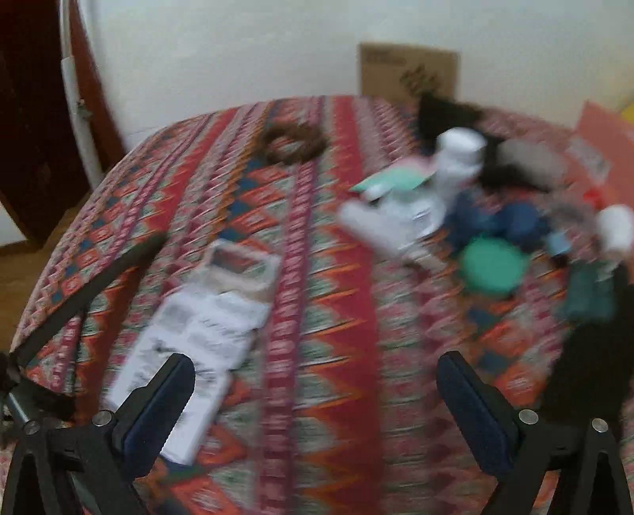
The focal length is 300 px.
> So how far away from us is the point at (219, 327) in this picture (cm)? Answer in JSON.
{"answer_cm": 19.8}
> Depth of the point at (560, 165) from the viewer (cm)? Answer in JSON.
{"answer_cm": 26.3}
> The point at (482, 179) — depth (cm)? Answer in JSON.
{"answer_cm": 28.7}
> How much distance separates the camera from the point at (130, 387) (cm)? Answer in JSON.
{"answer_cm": 17.3}
